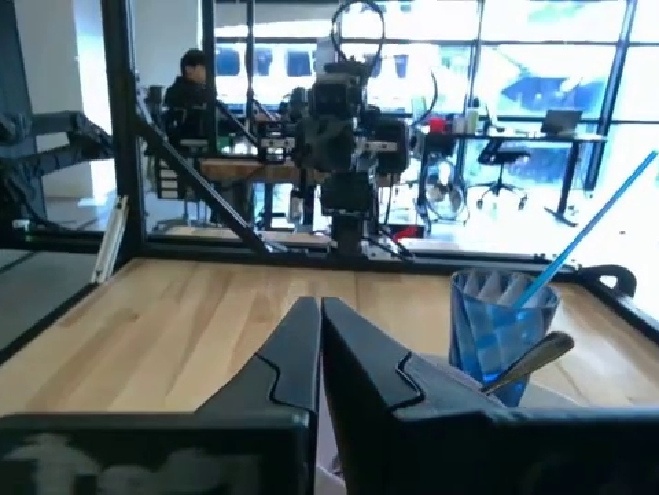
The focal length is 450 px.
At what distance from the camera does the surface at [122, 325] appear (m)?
0.526 metres
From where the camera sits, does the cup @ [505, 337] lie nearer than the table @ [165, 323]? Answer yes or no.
yes
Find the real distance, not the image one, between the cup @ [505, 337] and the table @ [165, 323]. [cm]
38.2 centimetres
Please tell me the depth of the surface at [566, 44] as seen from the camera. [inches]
174.2 inches
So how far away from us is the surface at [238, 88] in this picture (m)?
4.041 metres
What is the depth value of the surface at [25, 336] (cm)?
48.3 centimetres
